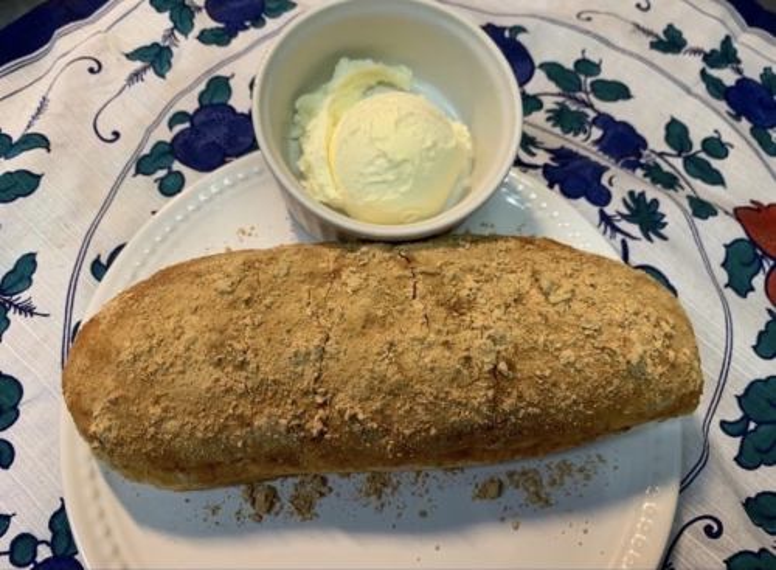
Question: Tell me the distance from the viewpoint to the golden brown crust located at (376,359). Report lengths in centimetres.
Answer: Depth: 36.4 centimetres.

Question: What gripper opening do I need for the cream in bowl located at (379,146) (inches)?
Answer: It measures about 2.5 inches.

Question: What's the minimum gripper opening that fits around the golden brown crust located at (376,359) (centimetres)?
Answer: I'd say 6.6 centimetres.

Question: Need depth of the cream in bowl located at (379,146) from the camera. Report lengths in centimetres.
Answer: 40.2 centimetres.

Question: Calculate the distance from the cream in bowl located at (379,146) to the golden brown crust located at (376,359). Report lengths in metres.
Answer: About 0.078 metres apart.

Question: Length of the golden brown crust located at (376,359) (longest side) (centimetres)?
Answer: It measures roughly 18.9 centimetres.

